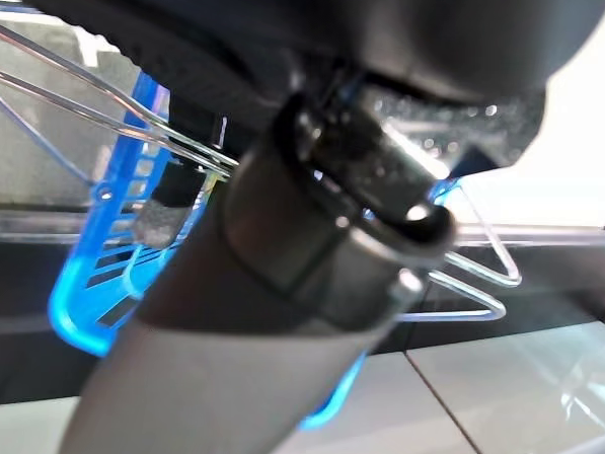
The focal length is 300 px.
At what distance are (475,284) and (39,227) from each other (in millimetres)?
826

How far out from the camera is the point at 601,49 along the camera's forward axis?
0.711 meters

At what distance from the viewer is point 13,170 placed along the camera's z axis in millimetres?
467

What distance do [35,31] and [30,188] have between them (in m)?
0.224

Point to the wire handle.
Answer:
(475, 268)

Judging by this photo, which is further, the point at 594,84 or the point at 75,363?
the point at 594,84

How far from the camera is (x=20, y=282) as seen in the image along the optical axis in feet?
1.335

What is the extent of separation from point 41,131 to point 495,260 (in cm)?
88.2

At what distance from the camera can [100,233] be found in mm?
227

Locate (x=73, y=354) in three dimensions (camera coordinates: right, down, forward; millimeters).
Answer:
(-359, 199, 472)

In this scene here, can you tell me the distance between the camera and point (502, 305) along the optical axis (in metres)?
0.743

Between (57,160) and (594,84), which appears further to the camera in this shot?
(594,84)

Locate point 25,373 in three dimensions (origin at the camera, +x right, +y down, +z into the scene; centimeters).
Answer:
(-42.5, 22.5, 45.7)

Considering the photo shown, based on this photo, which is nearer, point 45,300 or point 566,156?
point 45,300

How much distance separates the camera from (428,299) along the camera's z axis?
27.74 inches

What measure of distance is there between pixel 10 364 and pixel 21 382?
0.126 ft

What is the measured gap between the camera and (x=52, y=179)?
486 millimetres

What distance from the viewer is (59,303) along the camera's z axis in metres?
0.222
